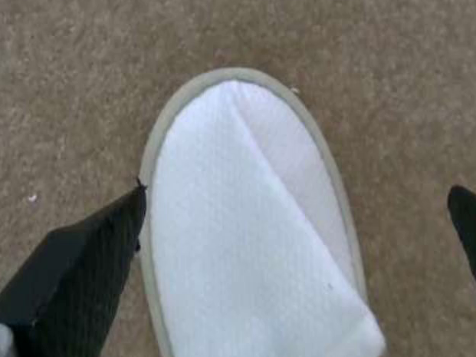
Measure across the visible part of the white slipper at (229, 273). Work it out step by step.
Actual span ≈ 12.2 cm
Endpoints: (147, 295), (357, 241)
Span in pixels = √((357 − 147)² + (295 − 241)²) = 217 px
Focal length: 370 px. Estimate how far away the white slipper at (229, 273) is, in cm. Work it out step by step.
Distance from the camera = focal length × actual span ÷ span in pixels = 370 × 12.2 ÷ 217 = 20.8 cm
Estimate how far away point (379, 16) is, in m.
0.249
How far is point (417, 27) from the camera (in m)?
0.251
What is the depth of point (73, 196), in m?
0.208
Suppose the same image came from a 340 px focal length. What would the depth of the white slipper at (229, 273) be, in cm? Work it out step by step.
Distance from the camera = focal length × actual span ÷ span in pixels = 340 × 12.2 ÷ 217 = 19.1 cm
